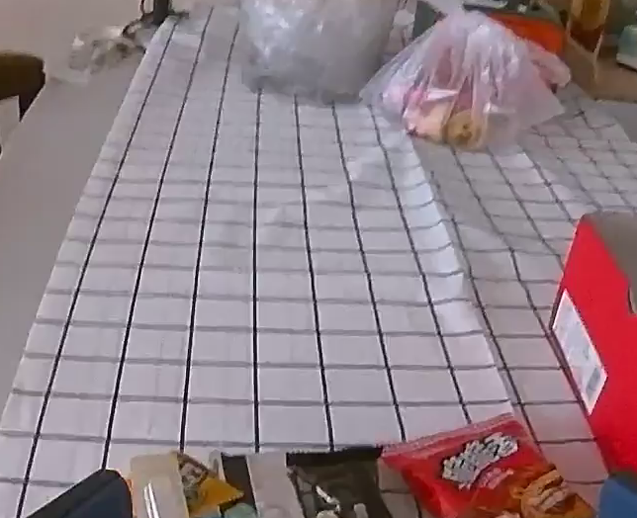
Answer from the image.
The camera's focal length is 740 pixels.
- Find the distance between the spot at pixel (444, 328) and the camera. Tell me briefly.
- Along the camera's viewing axis, the spot at pixel (444, 328) is 22.3 inches out.
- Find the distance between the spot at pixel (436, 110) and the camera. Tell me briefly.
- Along the camera's viewing axis, the spot at pixel (436, 110) is 33.3 inches out.
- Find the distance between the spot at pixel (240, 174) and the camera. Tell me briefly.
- Along the camera's viewing axis, the spot at pixel (240, 174) is 29.4 inches out.
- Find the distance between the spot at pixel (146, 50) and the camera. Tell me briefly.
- Along the camera's viewing axis, the spot at pixel (146, 50) is 40.7 inches out.
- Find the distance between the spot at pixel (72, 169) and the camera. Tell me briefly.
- Along the camera's viewing axis, the spot at pixel (72, 169) is 28.8 inches out.
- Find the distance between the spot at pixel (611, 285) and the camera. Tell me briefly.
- Along the camera's viewing axis, the spot at pixel (611, 285) is 18.4 inches out.
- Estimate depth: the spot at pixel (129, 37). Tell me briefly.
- The spot at pixel (129, 37) appears at a camera distance of 41.7 inches.
